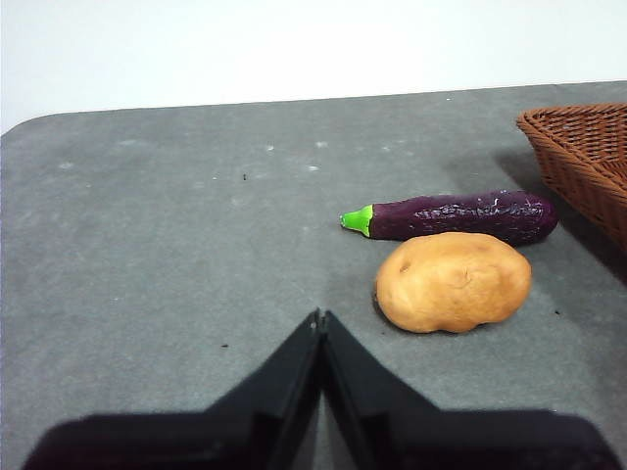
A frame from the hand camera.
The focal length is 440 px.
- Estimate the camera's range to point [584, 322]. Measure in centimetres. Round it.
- 29cm.
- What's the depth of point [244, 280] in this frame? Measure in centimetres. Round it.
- 34cm.
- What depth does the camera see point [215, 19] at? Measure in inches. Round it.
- 25in.
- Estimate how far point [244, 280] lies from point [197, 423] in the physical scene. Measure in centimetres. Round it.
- 28cm.
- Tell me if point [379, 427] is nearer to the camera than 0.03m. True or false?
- False.
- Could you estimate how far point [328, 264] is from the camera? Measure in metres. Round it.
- 0.35m.
